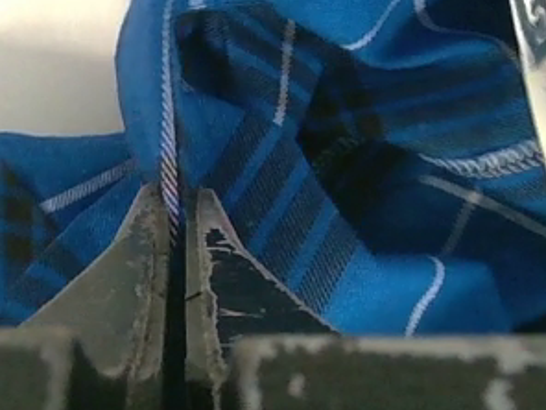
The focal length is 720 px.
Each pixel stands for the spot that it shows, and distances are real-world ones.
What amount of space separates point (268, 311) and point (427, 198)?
0.432 ft

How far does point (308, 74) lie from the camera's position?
0.192 meters

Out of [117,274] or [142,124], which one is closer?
[117,274]

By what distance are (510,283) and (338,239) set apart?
6.6 centimetres

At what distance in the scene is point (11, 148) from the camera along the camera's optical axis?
18.7 centimetres

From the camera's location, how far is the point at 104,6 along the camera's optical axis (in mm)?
213

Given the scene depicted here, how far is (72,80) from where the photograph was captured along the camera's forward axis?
8.71 inches

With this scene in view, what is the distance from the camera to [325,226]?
167 millimetres

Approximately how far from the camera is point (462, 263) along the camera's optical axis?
0.661ft

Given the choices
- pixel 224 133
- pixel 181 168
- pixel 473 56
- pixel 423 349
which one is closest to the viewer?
pixel 423 349

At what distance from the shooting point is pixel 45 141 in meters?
0.190

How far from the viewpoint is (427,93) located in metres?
0.202

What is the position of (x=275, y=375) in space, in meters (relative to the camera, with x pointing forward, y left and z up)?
(0.034, 0.000, -0.008)

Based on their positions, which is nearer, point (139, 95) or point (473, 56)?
point (139, 95)

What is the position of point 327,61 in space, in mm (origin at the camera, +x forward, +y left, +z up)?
(198, -15, 40)

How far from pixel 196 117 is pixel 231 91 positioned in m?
0.019

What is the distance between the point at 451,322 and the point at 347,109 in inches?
2.44

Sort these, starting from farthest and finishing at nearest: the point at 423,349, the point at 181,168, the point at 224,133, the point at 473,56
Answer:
1. the point at 473,56
2. the point at 224,133
3. the point at 181,168
4. the point at 423,349

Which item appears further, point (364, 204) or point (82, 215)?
point (364, 204)

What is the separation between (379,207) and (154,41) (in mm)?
93

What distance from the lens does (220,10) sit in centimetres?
17.2

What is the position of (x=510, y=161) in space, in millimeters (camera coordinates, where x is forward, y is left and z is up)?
(203, -64, 12)
